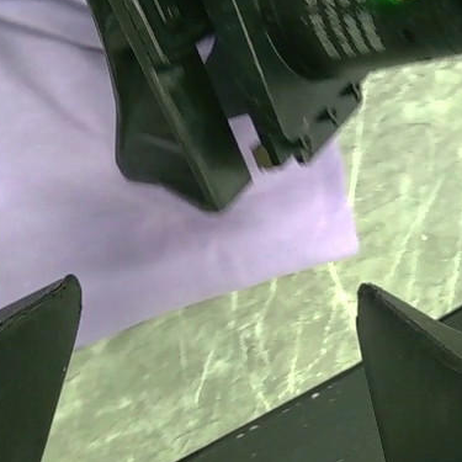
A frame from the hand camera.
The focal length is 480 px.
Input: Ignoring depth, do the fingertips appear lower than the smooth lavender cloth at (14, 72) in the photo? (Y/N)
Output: Y
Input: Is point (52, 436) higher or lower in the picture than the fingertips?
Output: lower
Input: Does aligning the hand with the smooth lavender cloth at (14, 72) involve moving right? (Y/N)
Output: N
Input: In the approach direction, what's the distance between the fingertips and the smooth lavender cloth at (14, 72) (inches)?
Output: around 5.0 inches
